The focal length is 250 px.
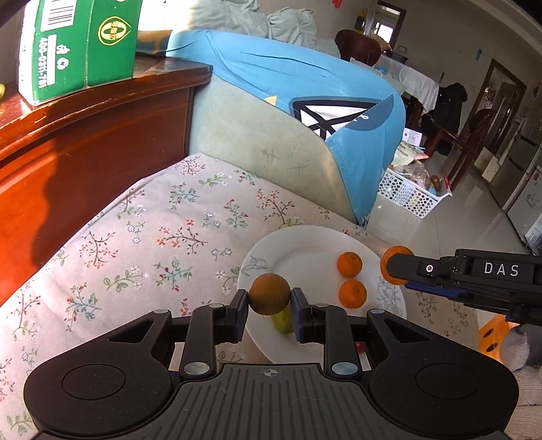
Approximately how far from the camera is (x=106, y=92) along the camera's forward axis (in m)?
0.19

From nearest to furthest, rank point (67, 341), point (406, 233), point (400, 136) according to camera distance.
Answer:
point (67, 341)
point (400, 136)
point (406, 233)

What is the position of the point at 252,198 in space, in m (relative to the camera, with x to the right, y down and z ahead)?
(-0.028, -0.052, 0.365)

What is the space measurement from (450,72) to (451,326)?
471.1cm

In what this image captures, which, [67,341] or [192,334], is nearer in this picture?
[192,334]

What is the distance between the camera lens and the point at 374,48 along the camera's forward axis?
142.9 cm

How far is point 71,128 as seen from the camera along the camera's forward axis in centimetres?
18.3

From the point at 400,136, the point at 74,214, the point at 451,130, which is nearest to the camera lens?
the point at 74,214

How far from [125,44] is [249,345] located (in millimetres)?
323

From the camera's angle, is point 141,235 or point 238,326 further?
point 141,235

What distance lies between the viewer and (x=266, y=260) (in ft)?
0.93

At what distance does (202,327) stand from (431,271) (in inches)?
5.64

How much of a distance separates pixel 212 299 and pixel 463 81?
491.2 cm

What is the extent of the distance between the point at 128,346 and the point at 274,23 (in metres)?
1.07

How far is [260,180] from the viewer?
0.39 metres

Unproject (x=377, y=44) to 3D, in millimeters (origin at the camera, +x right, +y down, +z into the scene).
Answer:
(815, -1457, 1413)

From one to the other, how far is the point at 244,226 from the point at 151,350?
0.869 feet

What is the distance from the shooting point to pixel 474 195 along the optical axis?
1.99m

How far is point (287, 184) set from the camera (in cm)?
39.3

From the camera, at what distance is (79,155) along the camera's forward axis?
0.21 m

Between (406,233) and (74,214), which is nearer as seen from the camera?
(74,214)

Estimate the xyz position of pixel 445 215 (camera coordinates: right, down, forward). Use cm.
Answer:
(112.5, -12.1, 135.4)

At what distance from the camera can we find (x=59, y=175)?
0.20m
